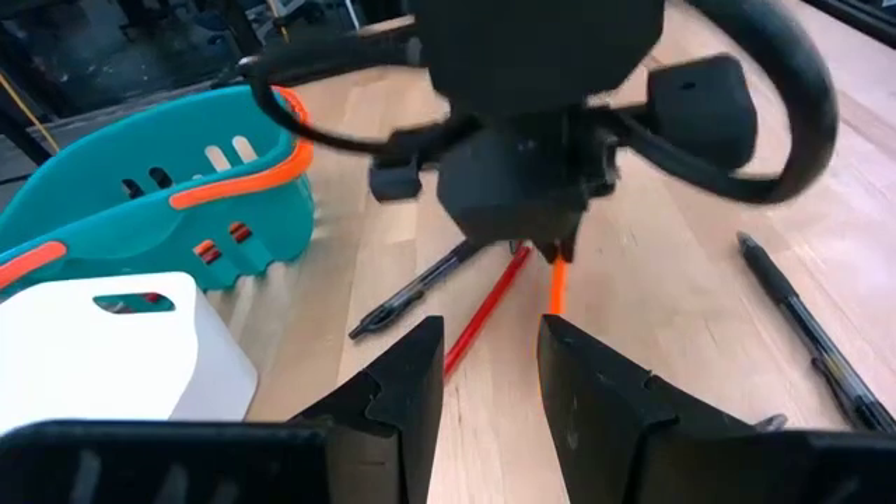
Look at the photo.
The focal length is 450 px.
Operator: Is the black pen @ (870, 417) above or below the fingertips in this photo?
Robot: The black pen @ (870, 417) appears below the fingertips in the photo.
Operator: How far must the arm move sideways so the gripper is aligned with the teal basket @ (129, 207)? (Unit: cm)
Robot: Probably 20.6 centimeters left.
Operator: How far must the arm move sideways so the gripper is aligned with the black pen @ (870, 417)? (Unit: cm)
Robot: Probably 17.3 centimeters right.
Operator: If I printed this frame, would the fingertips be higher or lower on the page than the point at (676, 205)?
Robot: The fingertips are lower in the frame.
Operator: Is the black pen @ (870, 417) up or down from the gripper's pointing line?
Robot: The gripper should go down.
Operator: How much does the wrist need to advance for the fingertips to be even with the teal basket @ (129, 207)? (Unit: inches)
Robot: Looks like 6.6 inches.
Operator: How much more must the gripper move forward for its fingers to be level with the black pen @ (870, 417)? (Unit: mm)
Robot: The black pen @ (870, 417): 65 millimeters.
